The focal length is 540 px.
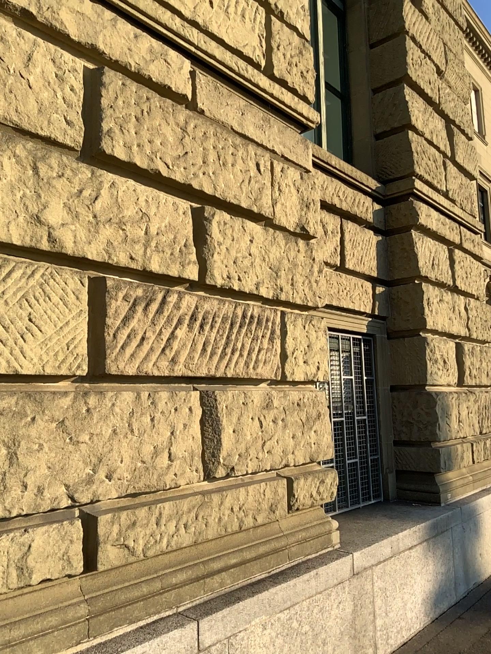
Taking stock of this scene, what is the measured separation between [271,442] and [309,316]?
3.03ft

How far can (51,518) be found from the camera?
2.08m

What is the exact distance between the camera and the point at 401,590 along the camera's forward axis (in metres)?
3.76

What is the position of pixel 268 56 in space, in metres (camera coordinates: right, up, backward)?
(0.16, 1.75, -3.61)

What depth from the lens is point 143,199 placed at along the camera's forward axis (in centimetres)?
262

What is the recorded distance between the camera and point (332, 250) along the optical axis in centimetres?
454

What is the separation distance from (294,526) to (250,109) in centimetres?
260

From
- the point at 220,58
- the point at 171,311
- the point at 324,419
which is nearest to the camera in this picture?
the point at 171,311

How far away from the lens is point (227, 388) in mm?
2924

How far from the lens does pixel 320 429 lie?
11.4 ft

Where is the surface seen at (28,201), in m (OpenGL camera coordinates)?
(-0.85, 0.47, -2.15)

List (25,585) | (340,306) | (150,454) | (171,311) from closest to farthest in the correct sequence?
(25,585) < (150,454) < (171,311) < (340,306)

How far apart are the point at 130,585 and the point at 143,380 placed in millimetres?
877

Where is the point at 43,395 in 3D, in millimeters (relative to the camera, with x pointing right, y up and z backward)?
(-773, -293, -2090)

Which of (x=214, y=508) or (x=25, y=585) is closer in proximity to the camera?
(x=25, y=585)

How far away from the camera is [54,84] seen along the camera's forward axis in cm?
238

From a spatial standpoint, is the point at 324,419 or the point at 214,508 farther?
the point at 324,419

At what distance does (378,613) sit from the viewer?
3549mm

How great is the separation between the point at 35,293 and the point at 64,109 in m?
0.88

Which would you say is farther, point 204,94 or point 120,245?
point 204,94

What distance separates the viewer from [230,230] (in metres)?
3.11

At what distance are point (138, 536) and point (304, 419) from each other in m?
1.33

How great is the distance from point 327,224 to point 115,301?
8.27 feet
